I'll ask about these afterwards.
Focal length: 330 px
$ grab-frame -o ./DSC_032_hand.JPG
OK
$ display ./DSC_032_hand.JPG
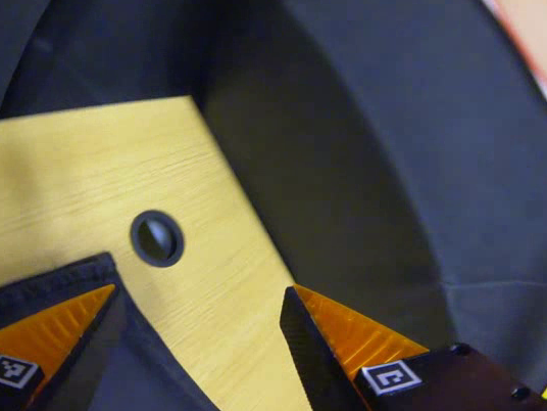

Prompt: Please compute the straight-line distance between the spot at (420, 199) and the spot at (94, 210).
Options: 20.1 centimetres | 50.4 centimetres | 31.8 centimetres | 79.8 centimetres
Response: 31.8 centimetres

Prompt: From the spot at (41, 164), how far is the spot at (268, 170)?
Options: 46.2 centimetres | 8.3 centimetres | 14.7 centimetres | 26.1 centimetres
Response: 26.1 centimetres

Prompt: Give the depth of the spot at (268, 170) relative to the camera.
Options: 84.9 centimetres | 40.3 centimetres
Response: 40.3 centimetres

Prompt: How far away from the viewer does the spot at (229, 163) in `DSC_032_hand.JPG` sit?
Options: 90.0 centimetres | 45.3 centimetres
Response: 45.3 centimetres

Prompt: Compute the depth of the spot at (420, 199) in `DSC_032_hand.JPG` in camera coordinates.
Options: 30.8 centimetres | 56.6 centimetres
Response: 30.8 centimetres

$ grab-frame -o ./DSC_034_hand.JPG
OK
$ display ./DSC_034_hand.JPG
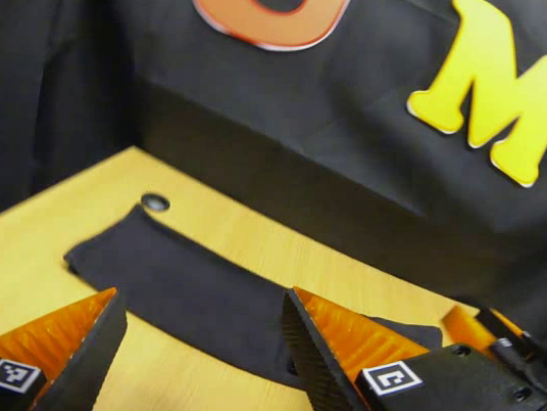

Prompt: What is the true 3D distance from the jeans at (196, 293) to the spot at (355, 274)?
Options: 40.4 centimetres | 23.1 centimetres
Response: 40.4 centimetres

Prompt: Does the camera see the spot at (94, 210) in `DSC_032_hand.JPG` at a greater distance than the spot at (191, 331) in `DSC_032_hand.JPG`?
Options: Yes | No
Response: No

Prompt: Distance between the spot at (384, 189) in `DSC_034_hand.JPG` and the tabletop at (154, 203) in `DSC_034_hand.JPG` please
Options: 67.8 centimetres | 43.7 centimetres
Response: 43.7 centimetres

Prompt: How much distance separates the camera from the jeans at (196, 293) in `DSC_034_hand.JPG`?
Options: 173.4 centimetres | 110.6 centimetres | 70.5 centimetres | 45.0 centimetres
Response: 45.0 centimetres

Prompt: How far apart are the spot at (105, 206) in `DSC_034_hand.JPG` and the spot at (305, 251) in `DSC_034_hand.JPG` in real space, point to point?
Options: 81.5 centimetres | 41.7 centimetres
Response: 41.7 centimetres

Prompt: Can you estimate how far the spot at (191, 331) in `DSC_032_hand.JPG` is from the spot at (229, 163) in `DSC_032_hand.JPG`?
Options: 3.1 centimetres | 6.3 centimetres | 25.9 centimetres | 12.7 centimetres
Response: 25.9 centimetres

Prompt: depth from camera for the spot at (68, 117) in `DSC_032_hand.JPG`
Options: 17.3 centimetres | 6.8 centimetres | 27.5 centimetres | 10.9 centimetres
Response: 27.5 centimetres

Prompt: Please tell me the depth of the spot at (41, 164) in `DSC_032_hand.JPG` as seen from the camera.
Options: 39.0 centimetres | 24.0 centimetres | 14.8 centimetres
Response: 24.0 centimetres

